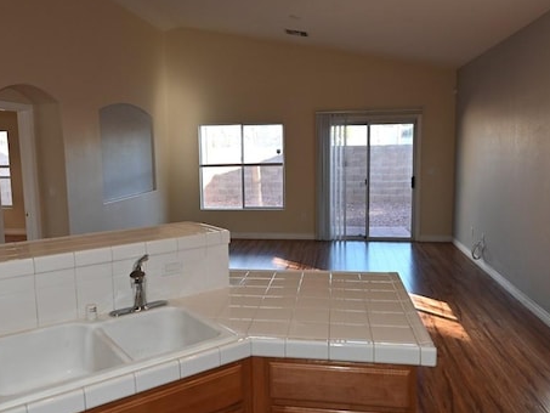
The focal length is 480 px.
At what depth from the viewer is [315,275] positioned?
2.37 m

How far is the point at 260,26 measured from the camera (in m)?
6.84

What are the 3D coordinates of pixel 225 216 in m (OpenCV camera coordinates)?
(-0.87, 0.18, 8.40)

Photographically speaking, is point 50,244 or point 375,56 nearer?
point 50,244

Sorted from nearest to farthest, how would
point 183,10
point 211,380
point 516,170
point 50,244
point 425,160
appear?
point 211,380 < point 50,244 < point 516,170 < point 183,10 < point 425,160

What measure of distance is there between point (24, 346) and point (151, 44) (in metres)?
6.61

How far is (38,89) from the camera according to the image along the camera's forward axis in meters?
4.74

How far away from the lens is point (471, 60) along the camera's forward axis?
666 cm

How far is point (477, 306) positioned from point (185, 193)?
5.26 metres

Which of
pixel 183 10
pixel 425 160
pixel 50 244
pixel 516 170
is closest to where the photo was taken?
pixel 50 244

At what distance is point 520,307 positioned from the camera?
4629 millimetres

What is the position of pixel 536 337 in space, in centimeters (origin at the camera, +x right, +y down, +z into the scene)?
(206, 103, 390)

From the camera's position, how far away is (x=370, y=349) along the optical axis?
5.09 feet

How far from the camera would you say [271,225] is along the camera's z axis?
27.3 ft

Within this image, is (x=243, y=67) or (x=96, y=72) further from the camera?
(x=243, y=67)

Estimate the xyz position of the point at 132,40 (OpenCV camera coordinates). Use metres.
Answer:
(-2.00, -2.33, 6.75)

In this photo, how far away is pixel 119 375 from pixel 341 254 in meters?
5.86

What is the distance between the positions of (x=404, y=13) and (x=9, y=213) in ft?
23.0

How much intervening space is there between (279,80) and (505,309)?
195 inches

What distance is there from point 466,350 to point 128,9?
5.80 meters

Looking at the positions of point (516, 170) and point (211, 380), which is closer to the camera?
point (211, 380)

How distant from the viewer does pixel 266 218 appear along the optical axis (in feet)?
27.2

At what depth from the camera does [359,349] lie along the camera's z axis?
1559mm
